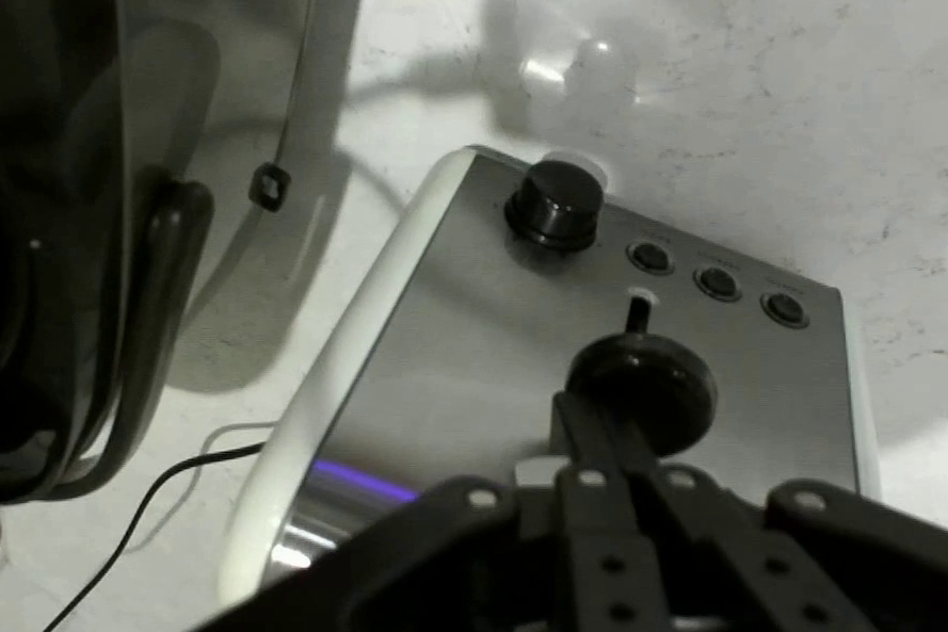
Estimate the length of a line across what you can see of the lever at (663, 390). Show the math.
Physical size ≈ 2.9 cm
Opposite edges: (604, 337), (708, 431)
Size in the image = √((708 − 604)² + (431 − 337)²) = 140 px
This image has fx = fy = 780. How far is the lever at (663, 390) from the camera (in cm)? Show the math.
Depth = focal length × physical size / size in the image = 780 × 2.9 / 140 = 16.2 cm
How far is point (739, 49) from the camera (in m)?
0.242
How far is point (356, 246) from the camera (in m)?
0.343
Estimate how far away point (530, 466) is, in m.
0.152
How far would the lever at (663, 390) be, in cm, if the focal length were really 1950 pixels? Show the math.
Depth = focal length × physical size / size in the image = 1950 × 2.9 / 140 = 40.4 cm
